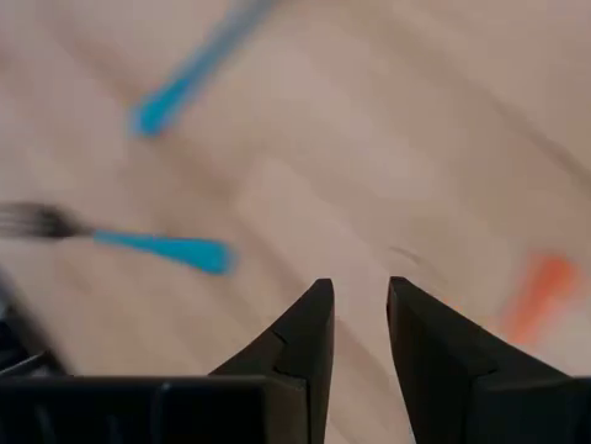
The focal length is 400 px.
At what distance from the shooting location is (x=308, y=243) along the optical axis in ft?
0.708

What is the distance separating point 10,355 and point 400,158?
1.041 ft

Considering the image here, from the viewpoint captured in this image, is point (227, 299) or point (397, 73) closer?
point (397, 73)

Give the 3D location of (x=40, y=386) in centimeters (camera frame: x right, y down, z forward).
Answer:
(-2.2, 1.4, 3.6)

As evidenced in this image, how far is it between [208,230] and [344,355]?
10.8 centimetres

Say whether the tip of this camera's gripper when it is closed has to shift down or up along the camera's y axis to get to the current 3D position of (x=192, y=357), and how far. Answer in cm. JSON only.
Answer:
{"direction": "down", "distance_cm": 6.8}

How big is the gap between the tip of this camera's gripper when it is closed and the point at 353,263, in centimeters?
9.9

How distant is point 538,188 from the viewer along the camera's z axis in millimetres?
165

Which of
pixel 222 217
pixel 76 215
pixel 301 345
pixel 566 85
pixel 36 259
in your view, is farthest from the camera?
pixel 36 259

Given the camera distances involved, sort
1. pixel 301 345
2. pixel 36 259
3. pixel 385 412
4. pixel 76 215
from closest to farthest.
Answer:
pixel 301 345 < pixel 385 412 < pixel 76 215 < pixel 36 259

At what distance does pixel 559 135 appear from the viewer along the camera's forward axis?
159 mm

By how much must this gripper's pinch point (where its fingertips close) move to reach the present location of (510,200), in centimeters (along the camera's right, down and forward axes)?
(7.7, -2.9, 6.3)

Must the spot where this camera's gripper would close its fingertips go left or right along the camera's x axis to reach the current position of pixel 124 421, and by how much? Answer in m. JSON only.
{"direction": "left", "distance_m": 0.034}

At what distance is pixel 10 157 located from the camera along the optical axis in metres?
0.318

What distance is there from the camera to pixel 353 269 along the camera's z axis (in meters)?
0.206

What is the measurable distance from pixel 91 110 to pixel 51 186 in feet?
0.226

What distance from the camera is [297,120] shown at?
211 millimetres

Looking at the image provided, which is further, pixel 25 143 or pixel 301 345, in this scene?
pixel 25 143

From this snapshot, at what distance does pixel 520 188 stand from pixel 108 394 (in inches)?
7.01

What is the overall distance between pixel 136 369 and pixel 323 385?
23.9 cm

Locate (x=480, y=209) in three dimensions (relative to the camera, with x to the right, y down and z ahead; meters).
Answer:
(0.085, -0.006, 0.176)

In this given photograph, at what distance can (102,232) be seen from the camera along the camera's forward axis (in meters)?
0.283

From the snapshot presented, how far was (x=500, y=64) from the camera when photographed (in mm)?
167

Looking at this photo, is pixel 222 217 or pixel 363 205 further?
pixel 222 217

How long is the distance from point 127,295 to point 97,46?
0.164 meters

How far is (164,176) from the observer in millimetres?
254

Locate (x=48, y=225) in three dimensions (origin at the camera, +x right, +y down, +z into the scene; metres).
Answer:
(-0.181, 0.002, 0.307)
